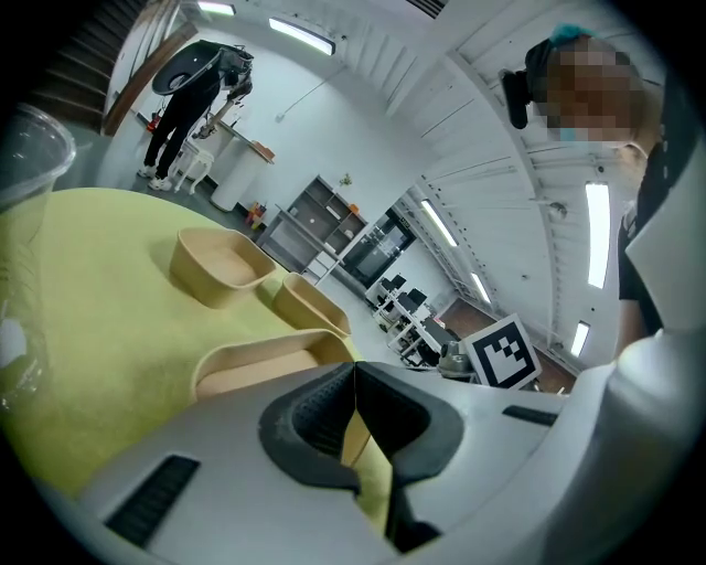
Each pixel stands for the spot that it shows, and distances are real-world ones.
> Could you work out the distance between the spot at (280, 308) and the spot at (291, 215)?
1.74 meters
> Of the spot at (317, 231) and the spot at (291, 215), which is a longer way from the camera?
the spot at (317, 231)
> If you measured from the camera, how much farther would the spot at (389, 283) be than the spot at (496, 196)?
2.79 meters
> Less than 0.7 meters from the camera: is that where the spot at (228, 151) is? Return a boolean.
false
> Find the depth of the spot at (439, 142).
1.74 meters
